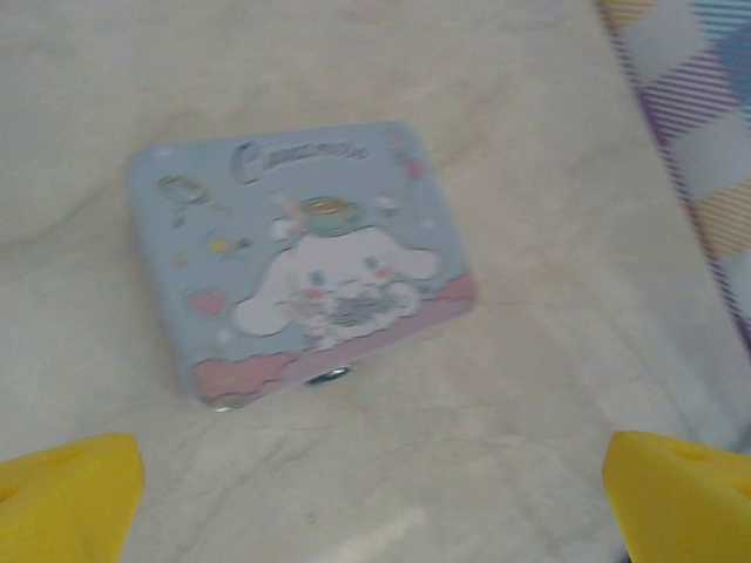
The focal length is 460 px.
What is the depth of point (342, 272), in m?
0.247
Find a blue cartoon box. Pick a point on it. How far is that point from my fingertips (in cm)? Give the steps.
Where the fingertips would meet: pixel (372, 457), depth ≈ 9.3 cm
Blue cartoon box: pixel (303, 249), depth ≈ 24.0 cm
Forward = object depth − fingertip depth = 24.0 − 9.3 = 14.7 cm
Right of the fingertips ≈ -3.5 cm
Down from the fingertips ≈ -5.3 cm
Distance = √(forward² + right² + down²) = √(14.7² + (-3.5)² + (-5.3)²) = 16.0 cm
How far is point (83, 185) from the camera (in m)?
0.267
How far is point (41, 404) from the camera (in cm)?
23.2
